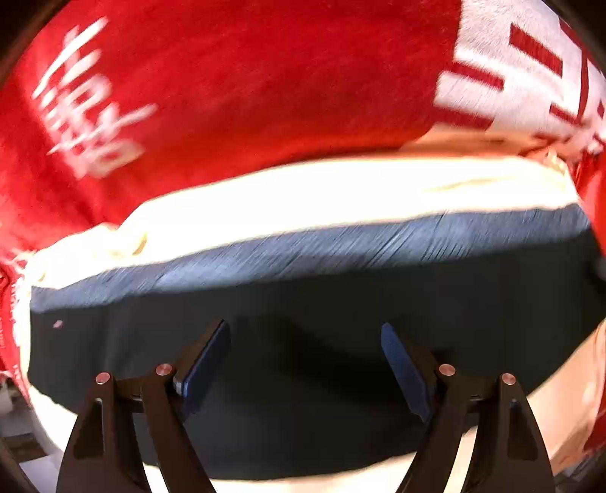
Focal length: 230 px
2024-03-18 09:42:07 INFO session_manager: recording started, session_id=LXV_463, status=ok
Operator: Could you estimate how far the spot at [140, 274] is from the camera? Roughly is fine.
Robot: Around 0.17 metres.
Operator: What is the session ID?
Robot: LXV_463
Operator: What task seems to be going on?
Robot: Handling fabric, perhaps folding or sorting laundry.
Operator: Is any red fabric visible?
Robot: Yes, at the top.
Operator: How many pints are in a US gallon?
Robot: 8 pints
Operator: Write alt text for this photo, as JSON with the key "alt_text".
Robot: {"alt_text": "Two dark gripper fingers over black cloth with a blue-grey band, with cream and red fabric behind."}
